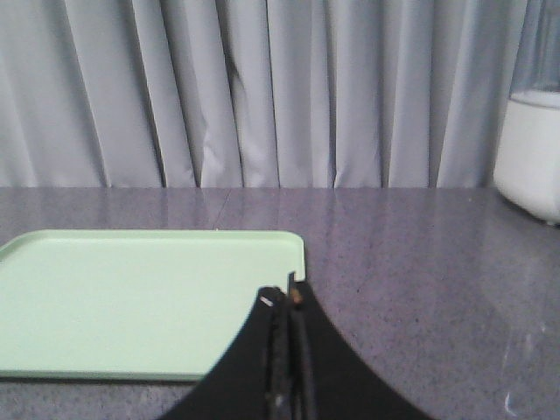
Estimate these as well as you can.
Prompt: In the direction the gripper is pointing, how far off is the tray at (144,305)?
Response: 26.7 centimetres ahead.

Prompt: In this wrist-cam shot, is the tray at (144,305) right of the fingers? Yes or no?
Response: no

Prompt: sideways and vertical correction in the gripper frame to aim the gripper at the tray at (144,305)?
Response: Move 13.6 centimetres left and 17.9 centimetres down.

